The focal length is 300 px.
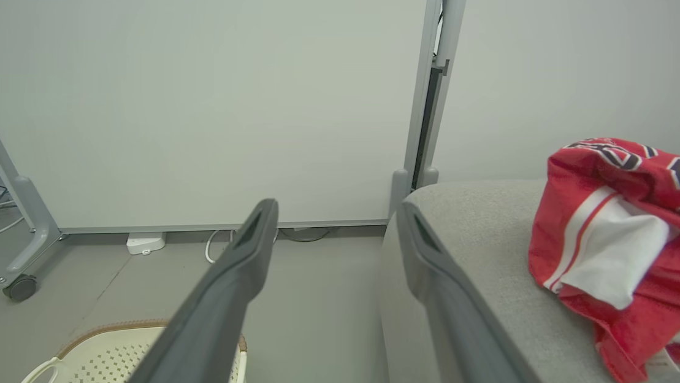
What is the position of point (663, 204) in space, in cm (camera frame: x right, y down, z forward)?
(24.8, 1.0, 21.7)

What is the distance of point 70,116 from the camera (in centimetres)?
63.1

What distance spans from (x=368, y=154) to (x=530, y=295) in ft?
1.638

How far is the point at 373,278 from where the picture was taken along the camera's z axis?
763mm

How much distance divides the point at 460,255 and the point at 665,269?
17.5 cm

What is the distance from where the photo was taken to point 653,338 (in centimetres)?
19.6

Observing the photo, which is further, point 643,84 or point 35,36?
point 643,84

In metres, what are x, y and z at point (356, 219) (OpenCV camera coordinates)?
(0.045, 0.078, 0.834)

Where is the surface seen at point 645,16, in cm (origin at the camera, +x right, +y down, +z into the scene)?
(64.1, -36.7, 58.6)

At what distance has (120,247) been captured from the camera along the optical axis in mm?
837

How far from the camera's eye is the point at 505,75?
0.649 meters

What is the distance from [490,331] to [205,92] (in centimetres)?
69.1

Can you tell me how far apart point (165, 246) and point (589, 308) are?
3.063 ft

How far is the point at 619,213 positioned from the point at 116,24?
0.795m

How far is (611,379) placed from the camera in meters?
0.211

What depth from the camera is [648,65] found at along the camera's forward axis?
641 millimetres

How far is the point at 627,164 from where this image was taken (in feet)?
0.715

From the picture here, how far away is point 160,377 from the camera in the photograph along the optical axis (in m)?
0.053

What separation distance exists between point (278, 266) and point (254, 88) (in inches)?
17.58

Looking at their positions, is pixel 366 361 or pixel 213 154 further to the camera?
pixel 213 154

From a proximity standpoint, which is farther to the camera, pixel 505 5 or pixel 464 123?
pixel 464 123
